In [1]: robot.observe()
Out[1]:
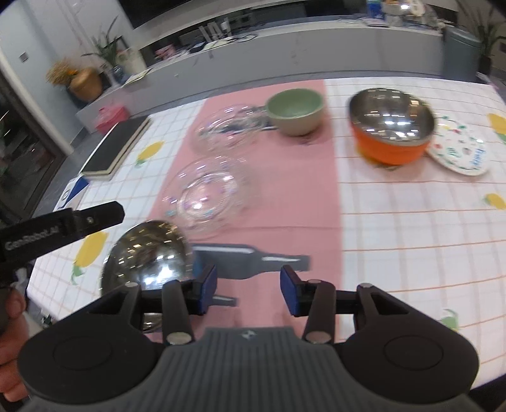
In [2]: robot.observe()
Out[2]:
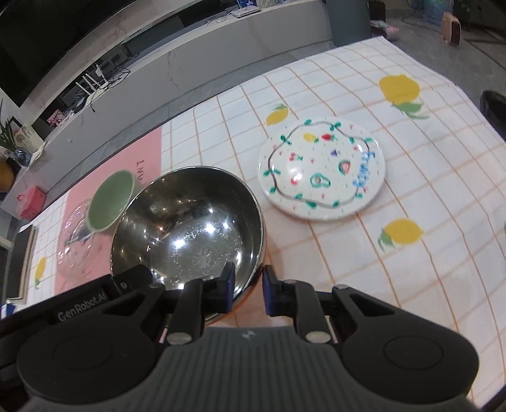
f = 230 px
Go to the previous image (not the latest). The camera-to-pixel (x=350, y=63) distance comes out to 46 inches.
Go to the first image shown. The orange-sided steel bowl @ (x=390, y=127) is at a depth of 11 inches.
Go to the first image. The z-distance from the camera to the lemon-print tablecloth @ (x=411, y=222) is 9 inches.
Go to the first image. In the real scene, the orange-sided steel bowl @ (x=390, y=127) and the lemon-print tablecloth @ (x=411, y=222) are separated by 6 inches, point to point.
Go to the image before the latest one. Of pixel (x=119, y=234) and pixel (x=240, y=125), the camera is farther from pixel (x=240, y=125).
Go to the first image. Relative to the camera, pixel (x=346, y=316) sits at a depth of 8 inches.
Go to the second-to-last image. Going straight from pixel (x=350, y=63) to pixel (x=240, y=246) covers 58 inches.
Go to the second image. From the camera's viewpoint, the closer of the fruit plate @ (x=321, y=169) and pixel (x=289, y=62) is the fruit plate @ (x=321, y=169).
